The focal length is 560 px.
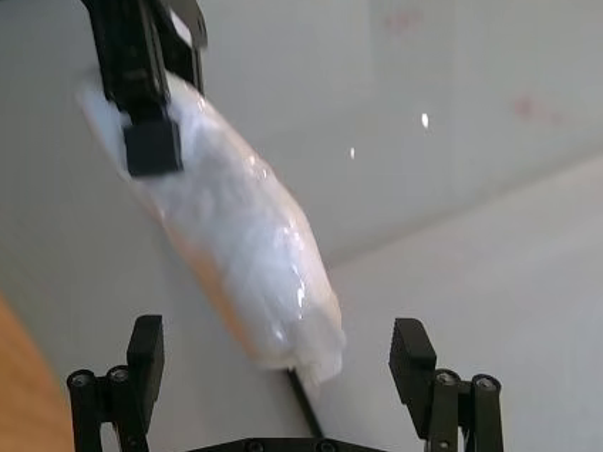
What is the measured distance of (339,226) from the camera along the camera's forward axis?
0.89m

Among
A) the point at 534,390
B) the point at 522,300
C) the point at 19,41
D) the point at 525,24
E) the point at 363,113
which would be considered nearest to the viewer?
the point at 534,390

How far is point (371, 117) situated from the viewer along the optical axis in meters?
1.07

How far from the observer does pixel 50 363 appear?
0.82 metres

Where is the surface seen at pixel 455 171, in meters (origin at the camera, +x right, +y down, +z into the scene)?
(0.247, -0.090, 0.932)

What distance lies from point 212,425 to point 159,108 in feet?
1.99

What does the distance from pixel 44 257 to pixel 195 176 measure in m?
0.89

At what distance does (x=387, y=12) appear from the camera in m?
1.34

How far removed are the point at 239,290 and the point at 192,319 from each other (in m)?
0.67

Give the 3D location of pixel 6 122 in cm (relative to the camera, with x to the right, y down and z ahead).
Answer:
(-74.2, -25.8, 132.7)

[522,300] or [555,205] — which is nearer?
[522,300]

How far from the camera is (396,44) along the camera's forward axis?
123.2 cm

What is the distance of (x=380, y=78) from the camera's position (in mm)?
1154

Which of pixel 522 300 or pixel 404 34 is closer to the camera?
pixel 522 300

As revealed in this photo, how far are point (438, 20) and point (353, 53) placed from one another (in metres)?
0.21

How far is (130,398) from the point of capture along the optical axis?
13.2 cm

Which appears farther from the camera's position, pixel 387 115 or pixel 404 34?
pixel 404 34

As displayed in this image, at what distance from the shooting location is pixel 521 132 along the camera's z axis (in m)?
0.97

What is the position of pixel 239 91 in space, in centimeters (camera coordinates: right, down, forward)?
(-13.7, -29.7, 121.7)

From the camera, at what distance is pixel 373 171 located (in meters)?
0.97

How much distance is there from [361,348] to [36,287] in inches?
22.33

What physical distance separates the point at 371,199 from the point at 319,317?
2.438 feet

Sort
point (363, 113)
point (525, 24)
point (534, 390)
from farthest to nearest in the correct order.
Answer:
point (525, 24) > point (363, 113) > point (534, 390)
